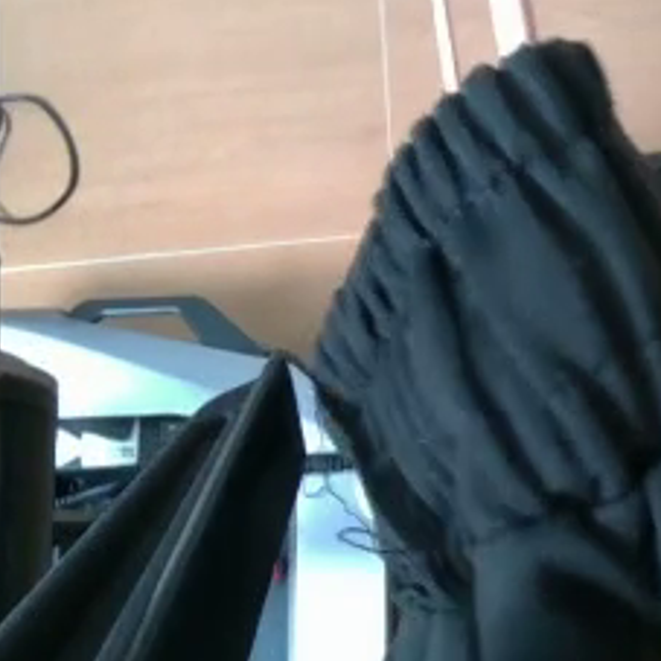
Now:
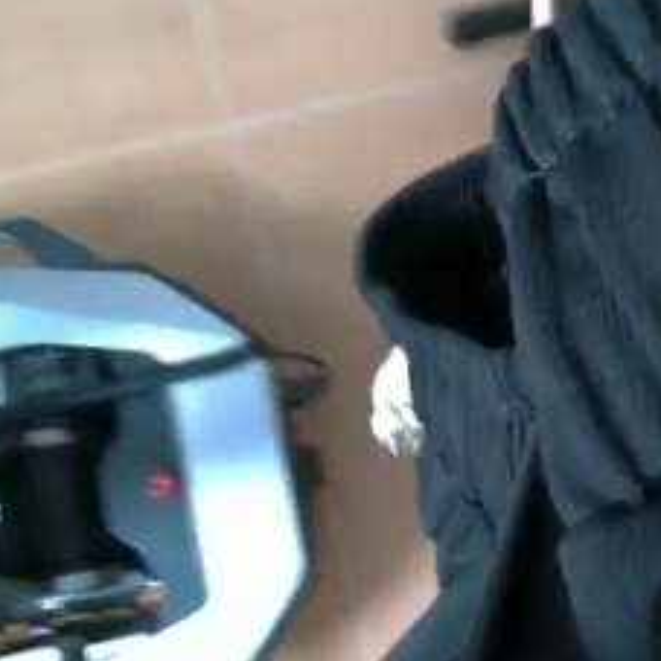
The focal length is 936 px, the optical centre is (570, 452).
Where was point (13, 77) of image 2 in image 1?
[214, 165]
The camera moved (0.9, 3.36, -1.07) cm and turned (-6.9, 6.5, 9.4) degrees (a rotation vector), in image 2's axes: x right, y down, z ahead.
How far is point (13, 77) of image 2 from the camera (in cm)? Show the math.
Same point in image 1: (214, 165)
Lens distortion: too large to triangulate
Estimated depth ≈ 119.6 cm
